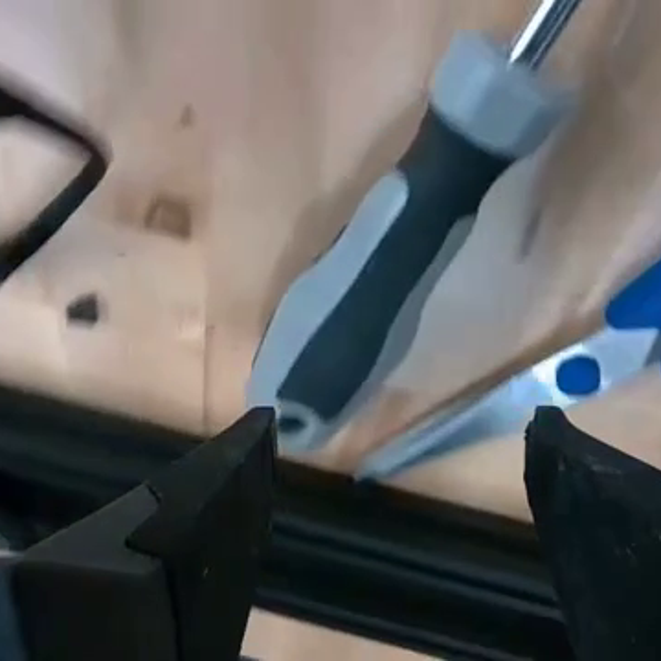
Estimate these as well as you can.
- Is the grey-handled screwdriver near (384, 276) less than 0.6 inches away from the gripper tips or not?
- No
